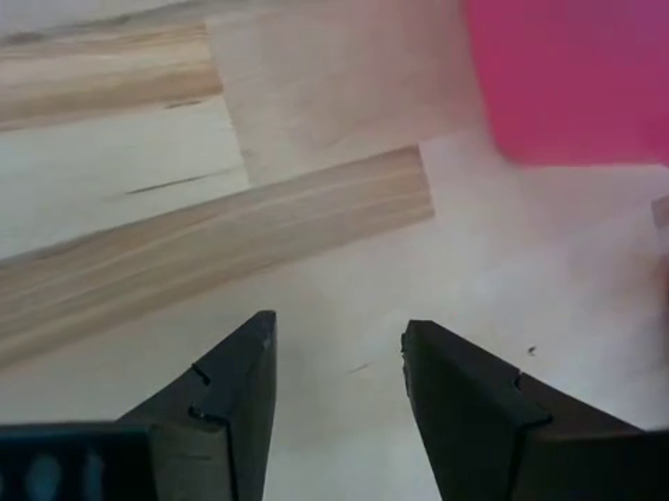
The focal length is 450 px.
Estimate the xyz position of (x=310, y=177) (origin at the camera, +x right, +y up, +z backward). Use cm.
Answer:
(-0.7, 2.0, -12.3)

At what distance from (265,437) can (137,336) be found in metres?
0.043

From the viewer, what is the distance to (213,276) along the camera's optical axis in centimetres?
11.3

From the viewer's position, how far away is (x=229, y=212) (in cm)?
11.4

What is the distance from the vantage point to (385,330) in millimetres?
133

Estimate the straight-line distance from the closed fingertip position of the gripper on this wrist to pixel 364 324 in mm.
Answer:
22

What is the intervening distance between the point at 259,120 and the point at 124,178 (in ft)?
0.121

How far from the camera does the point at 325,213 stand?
125mm

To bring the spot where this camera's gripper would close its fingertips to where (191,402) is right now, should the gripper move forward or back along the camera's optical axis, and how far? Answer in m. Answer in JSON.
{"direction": "back", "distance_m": 0.048}

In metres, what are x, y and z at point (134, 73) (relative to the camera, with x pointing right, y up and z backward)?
(-0.048, 0.042, -0.104)

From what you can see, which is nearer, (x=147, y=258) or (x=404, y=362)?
(x=147, y=258)

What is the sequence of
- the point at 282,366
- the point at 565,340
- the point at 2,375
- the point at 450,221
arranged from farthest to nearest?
the point at 565,340 → the point at 450,221 → the point at 282,366 → the point at 2,375

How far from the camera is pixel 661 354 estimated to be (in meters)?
0.182

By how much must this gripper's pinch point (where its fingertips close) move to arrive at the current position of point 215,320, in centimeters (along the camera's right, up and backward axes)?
(-3.3, 0.2, -0.4)

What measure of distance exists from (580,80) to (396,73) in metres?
0.047

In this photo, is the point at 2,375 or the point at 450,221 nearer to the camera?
the point at 2,375

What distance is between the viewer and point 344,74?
0.414 ft

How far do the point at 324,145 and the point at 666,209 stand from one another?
0.143m

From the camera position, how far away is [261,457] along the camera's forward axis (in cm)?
8.4

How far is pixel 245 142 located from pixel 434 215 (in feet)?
0.198

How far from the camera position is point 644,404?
180 millimetres

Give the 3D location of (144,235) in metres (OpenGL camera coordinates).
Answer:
(-0.046, 0.004, -0.106)

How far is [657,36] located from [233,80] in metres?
0.092

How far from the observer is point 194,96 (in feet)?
0.361

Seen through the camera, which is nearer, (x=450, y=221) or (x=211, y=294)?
(x=211, y=294)

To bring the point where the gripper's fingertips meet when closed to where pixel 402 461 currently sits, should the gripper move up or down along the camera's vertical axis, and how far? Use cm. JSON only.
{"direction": "down", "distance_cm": 4.4}

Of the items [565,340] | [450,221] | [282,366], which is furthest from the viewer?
[565,340]
